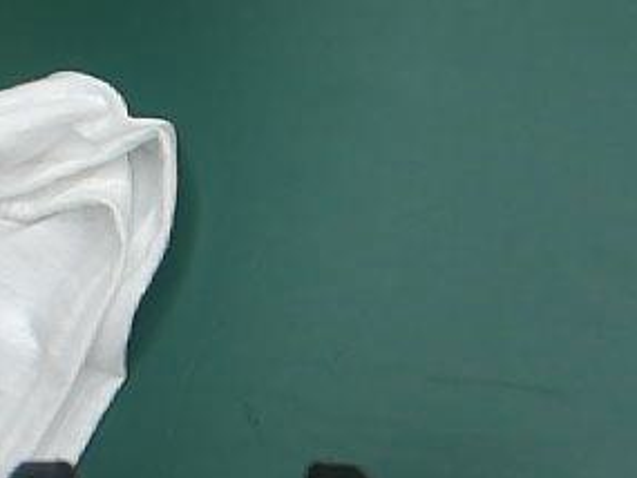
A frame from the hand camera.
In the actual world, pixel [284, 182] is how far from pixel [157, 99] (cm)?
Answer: 6.1 centimeters
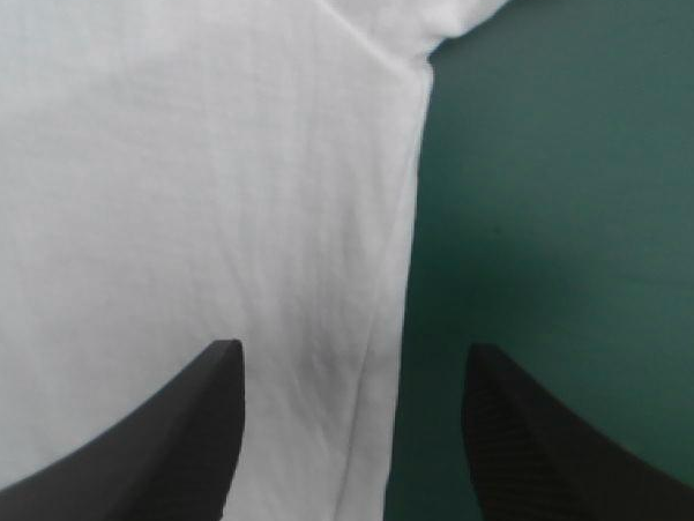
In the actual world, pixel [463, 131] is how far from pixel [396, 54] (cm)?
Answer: 2.5 centimeters
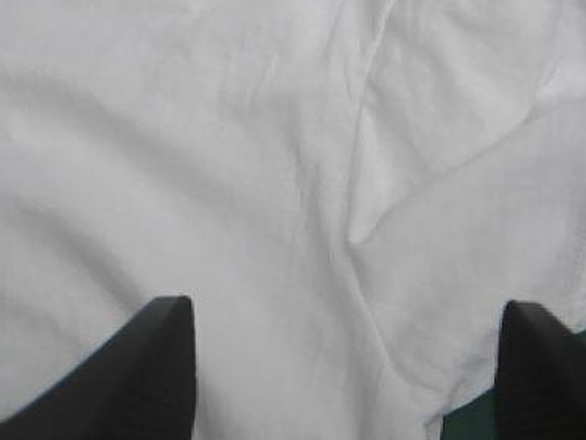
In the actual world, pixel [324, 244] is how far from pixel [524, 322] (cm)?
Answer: 16.8 centimeters
